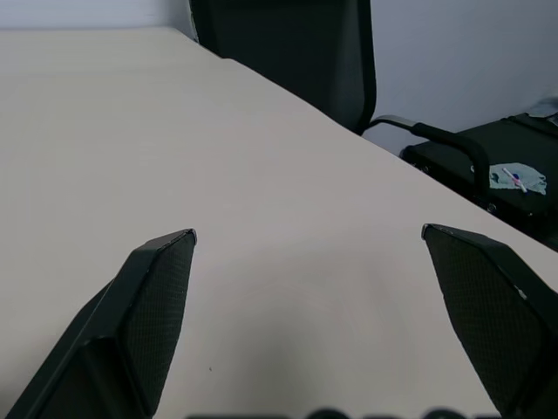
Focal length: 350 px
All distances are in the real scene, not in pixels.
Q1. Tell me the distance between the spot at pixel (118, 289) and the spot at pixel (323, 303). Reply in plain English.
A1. About 105 millimeters apart.

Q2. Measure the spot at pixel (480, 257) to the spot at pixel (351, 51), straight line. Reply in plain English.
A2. Roughly 856 millimeters.

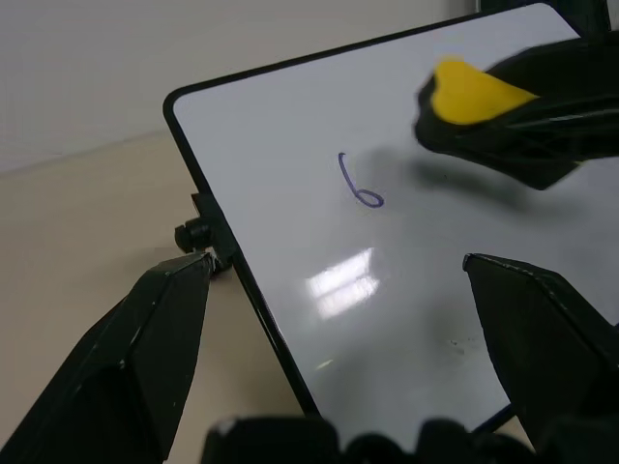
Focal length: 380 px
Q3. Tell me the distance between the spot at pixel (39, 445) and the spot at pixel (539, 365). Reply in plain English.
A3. About 84 millimeters apart.

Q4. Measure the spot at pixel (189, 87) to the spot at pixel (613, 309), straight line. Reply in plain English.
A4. Roughly 220 millimeters.

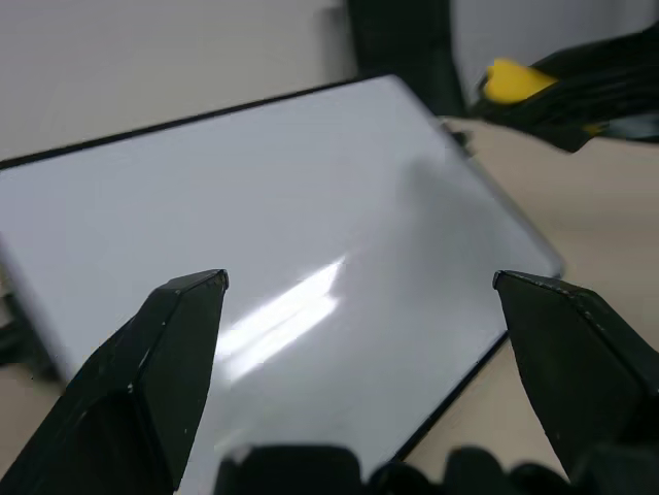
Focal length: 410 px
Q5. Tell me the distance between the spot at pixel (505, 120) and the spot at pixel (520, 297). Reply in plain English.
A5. About 168 millimeters apart.

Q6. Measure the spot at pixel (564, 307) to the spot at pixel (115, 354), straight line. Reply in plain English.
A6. Roughly 79 millimeters.

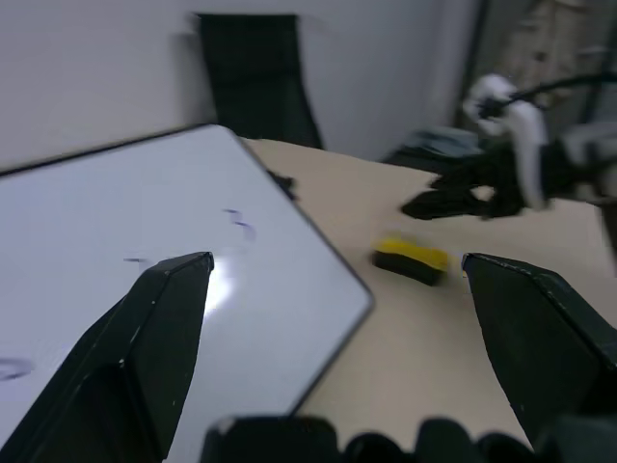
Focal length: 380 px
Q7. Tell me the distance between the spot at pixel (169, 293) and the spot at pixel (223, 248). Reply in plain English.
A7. About 185 millimeters apart.

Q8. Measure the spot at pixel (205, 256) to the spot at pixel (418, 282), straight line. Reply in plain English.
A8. Roughly 329 millimeters.

